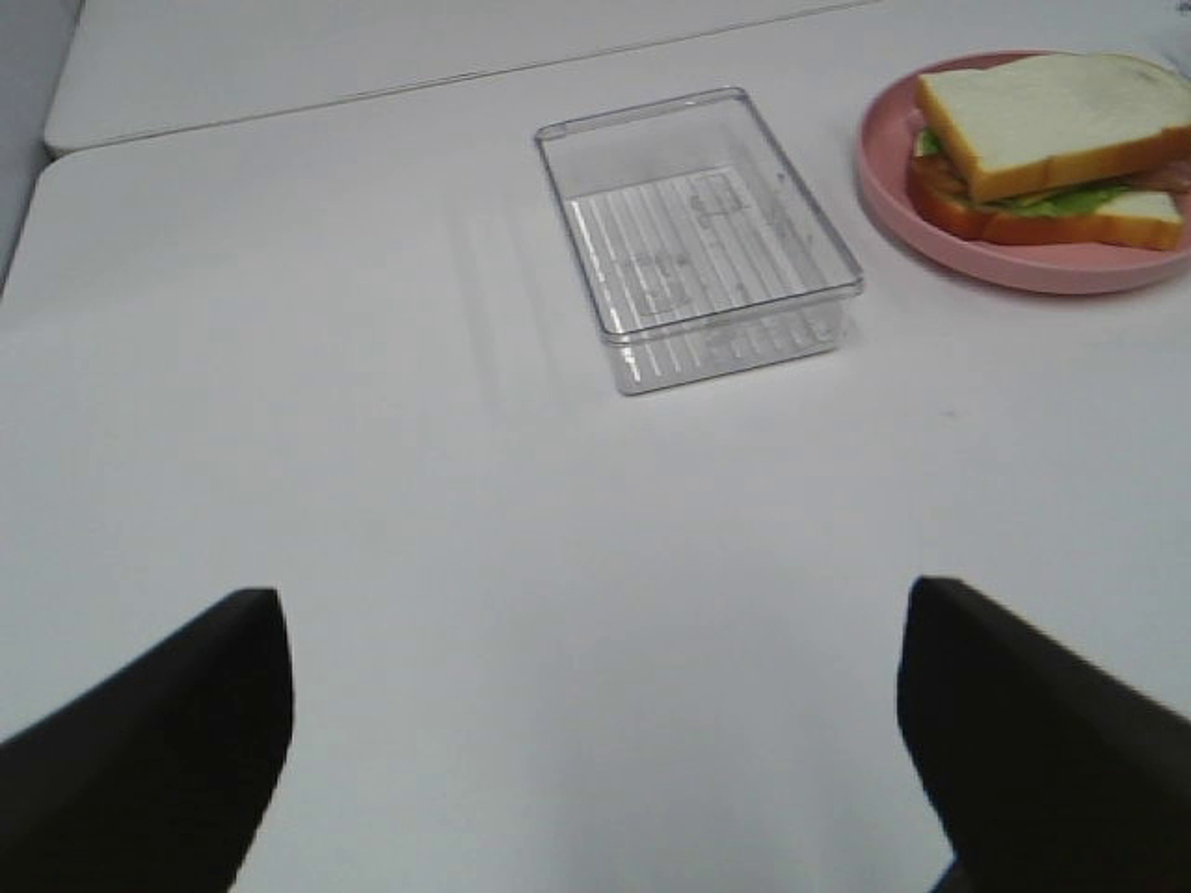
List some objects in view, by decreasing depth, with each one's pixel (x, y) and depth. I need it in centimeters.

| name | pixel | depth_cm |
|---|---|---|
| pink plate | [888, 127] | 58.6 |
| clear plastic basket | [700, 250] | 54.3 |
| sandwich | [1041, 147] | 48.8 |

